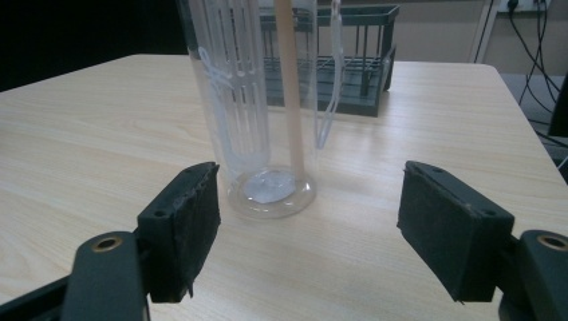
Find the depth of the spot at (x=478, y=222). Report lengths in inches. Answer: Approximately 2.5 in.
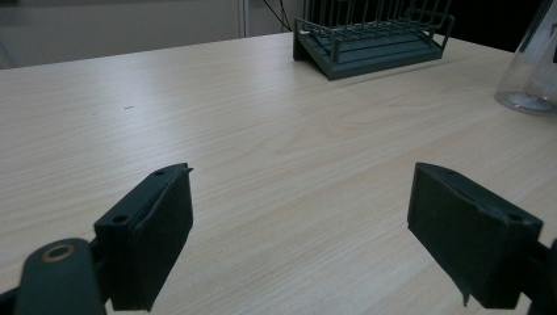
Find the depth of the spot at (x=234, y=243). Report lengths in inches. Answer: Approximately 6.8 in.
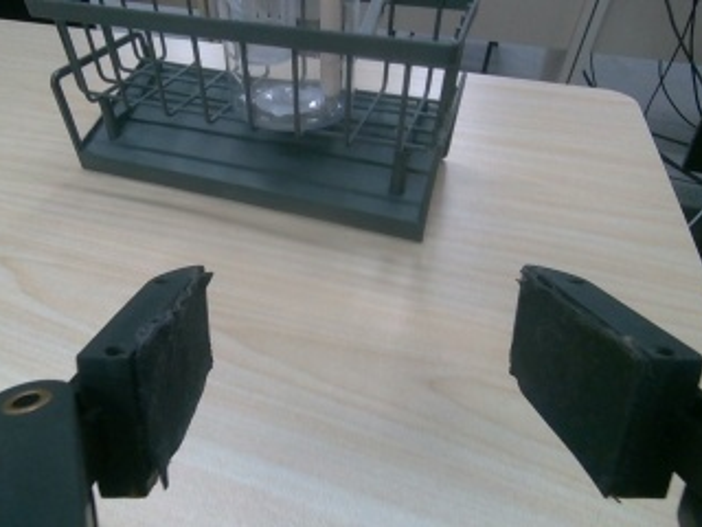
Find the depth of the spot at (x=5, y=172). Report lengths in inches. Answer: Approximately 11.9 in.
